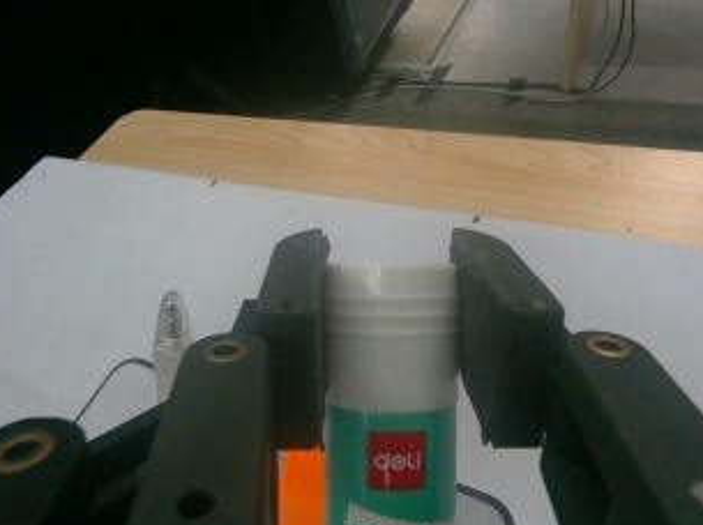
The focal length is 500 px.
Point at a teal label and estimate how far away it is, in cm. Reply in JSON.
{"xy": [390, 450], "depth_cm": 8.6}
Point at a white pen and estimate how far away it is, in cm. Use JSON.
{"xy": [174, 339], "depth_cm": 13.4}
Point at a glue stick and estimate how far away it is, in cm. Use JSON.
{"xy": [390, 302], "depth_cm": 8.9}
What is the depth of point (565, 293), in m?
0.258
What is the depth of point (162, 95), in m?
1.377
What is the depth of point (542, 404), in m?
0.077
